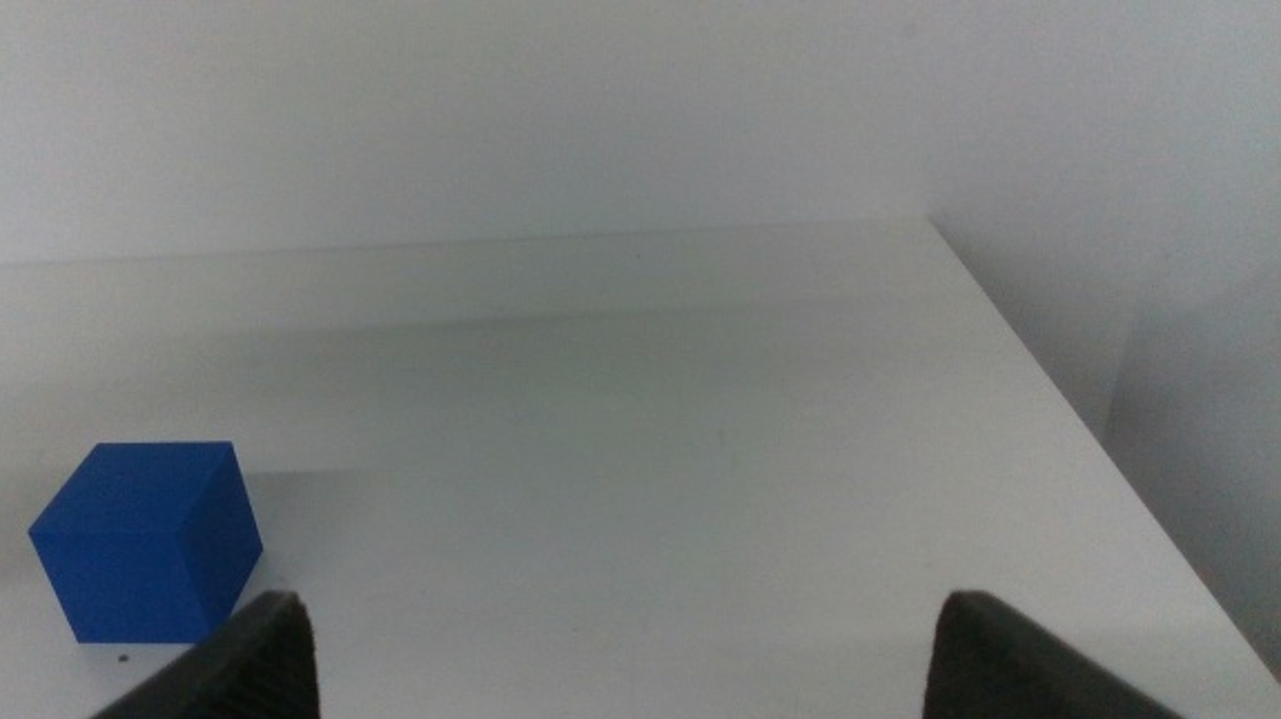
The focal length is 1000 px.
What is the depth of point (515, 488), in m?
0.408
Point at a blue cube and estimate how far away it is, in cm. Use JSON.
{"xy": [145, 535], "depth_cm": 31.5}
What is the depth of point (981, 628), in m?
0.105
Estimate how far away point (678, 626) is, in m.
0.336
